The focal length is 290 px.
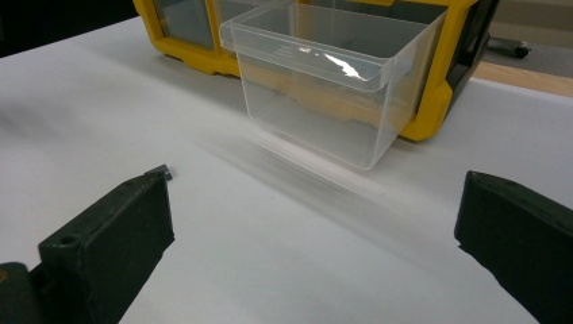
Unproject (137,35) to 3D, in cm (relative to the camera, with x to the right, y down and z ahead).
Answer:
(-25.6, -21.7, 50.3)

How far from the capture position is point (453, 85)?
8.47 inches

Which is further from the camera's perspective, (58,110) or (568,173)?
(58,110)

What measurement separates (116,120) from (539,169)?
0.381 m

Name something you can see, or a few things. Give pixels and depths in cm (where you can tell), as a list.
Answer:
- adapter [162, 173]
- drawer [325, 87]: 17.9 cm

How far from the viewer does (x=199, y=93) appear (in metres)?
0.337

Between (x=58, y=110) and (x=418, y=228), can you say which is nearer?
(x=418, y=228)

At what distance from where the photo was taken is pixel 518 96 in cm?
29.4

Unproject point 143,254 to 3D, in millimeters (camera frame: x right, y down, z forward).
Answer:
(-33, 21, 67)

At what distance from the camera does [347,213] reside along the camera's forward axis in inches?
7.86

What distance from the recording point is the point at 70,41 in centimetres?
50.2

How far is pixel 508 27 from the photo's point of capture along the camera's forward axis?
939mm

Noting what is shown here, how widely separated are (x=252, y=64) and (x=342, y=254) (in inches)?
5.54

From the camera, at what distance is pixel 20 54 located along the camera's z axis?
0.463m

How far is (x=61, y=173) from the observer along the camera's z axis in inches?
9.80

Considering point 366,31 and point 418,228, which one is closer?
point 418,228

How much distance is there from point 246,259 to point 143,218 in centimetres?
12.2
